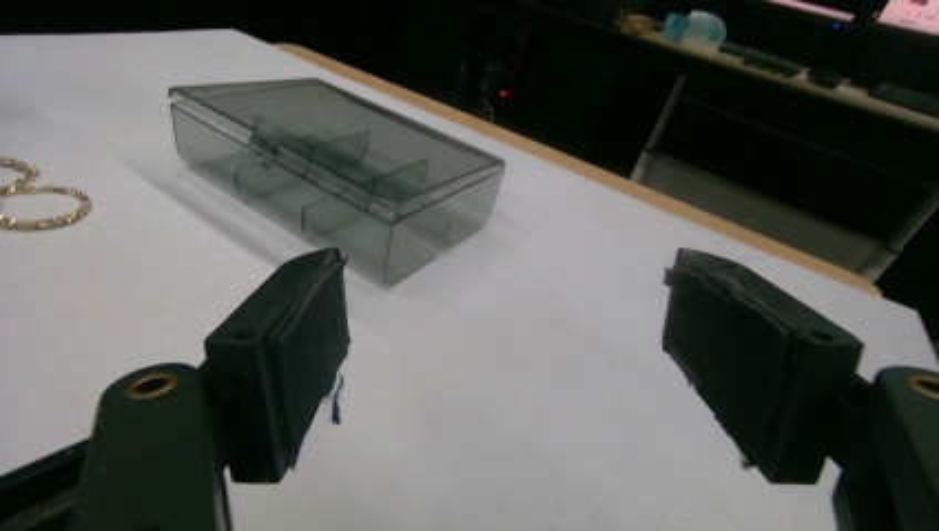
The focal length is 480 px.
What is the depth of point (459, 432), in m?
0.200
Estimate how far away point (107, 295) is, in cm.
22.0
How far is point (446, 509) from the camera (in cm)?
17.2
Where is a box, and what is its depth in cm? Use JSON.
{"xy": [377, 186], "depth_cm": 24.9}
